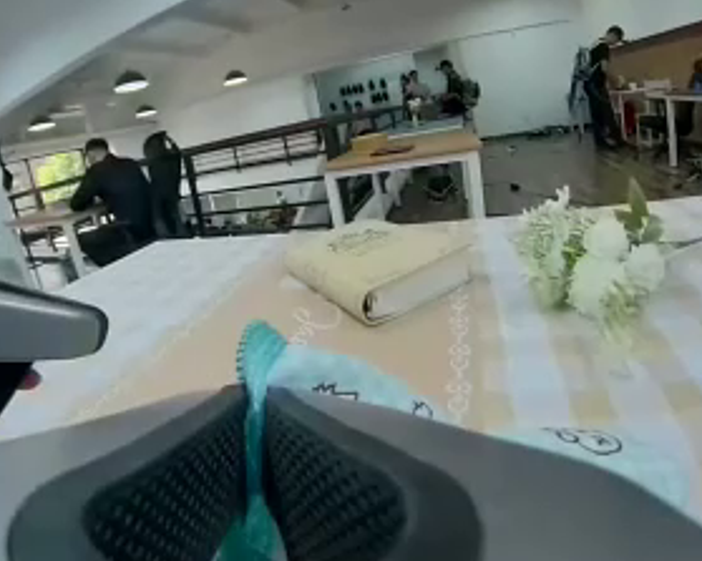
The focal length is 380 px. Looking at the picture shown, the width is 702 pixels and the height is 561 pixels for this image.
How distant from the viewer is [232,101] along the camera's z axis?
4.68m

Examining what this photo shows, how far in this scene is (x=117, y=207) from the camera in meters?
2.25

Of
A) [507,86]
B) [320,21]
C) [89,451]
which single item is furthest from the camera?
[507,86]

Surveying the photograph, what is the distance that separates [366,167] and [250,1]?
147.01 inches

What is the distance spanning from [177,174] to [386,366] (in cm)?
248.2

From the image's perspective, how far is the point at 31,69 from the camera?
2828 millimetres

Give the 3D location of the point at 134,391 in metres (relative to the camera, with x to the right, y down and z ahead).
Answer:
(-0.210, 0.120, 0.343)

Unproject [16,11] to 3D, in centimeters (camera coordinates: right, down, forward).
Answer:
(-361.0, -290.1, 243.0)

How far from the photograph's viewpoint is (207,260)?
2.365 feet

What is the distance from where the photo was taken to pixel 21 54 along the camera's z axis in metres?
2.73

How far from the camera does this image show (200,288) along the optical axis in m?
0.59

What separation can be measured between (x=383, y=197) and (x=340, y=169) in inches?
63.00

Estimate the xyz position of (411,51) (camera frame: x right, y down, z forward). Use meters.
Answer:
(0.952, -3.044, 4.648)

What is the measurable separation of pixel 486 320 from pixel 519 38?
19.608 feet

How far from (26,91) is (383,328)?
5018 mm

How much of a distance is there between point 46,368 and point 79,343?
0.34m

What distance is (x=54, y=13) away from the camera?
96.79 inches

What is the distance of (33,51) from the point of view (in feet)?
8.88

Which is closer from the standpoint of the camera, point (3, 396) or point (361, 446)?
point (361, 446)

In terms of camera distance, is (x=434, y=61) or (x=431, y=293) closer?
(x=431, y=293)

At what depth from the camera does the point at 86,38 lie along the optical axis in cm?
259.1

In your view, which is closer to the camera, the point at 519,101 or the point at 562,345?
the point at 562,345

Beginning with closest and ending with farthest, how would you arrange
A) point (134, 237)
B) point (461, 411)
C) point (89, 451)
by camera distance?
point (89, 451) → point (461, 411) → point (134, 237)
